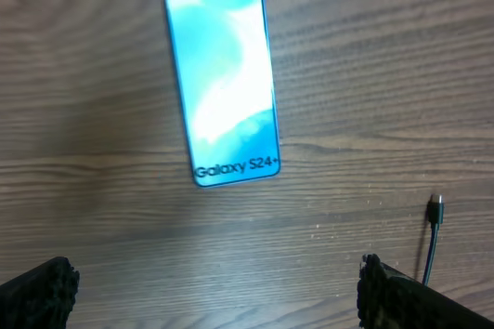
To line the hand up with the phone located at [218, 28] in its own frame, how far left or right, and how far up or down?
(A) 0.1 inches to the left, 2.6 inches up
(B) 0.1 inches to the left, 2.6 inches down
(A)
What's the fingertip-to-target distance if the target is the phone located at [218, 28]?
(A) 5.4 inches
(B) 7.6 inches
(B)
